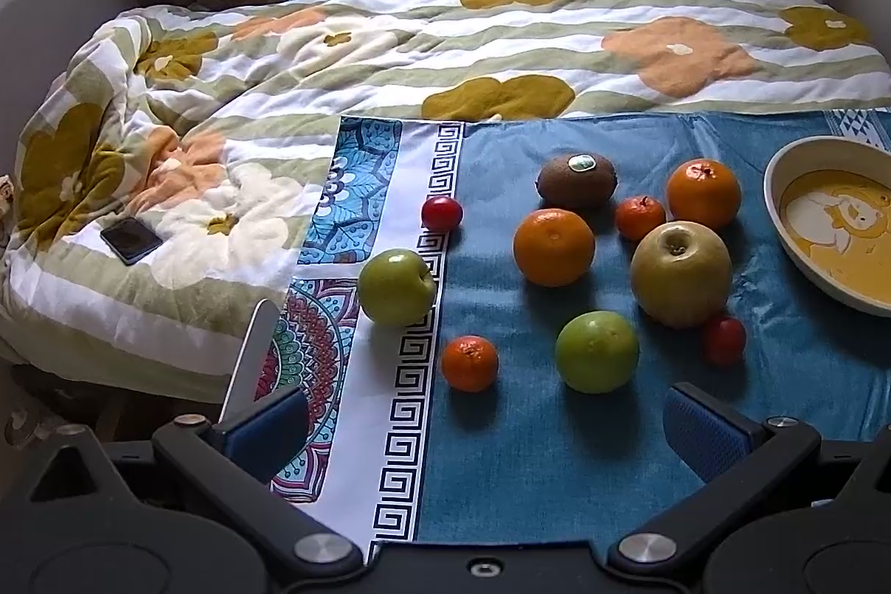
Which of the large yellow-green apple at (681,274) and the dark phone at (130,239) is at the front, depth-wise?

The large yellow-green apple.

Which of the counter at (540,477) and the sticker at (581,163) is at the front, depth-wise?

The counter.

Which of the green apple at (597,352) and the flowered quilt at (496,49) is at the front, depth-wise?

The green apple.

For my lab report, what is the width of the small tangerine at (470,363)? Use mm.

Approximately 38 mm.

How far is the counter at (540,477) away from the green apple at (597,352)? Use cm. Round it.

Approximately 9 cm.

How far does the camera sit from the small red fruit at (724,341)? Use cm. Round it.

Approximately 34 cm.

